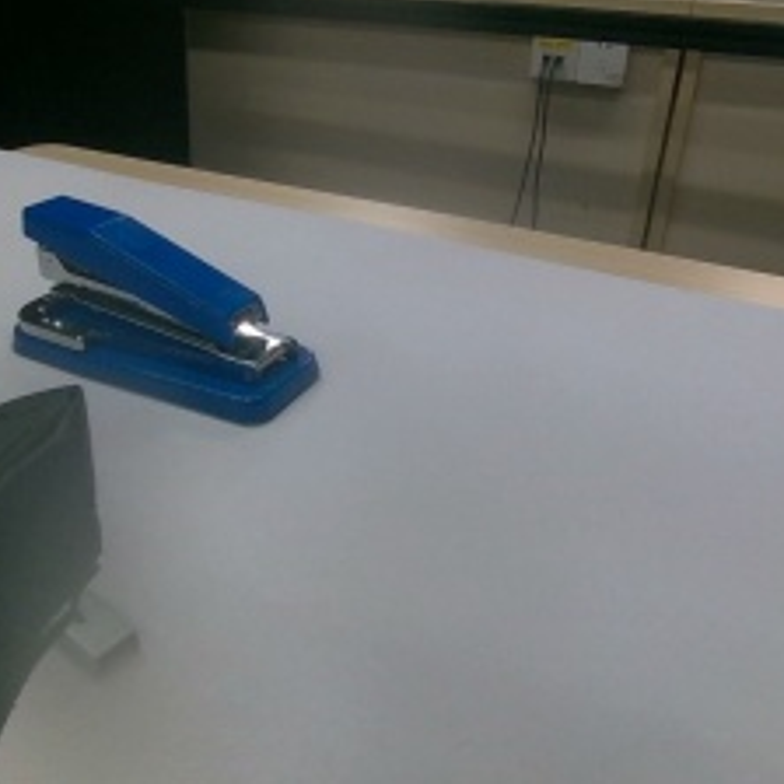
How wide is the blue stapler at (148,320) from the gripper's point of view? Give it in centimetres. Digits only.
5.9
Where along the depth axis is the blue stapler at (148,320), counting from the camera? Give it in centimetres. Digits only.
30.8
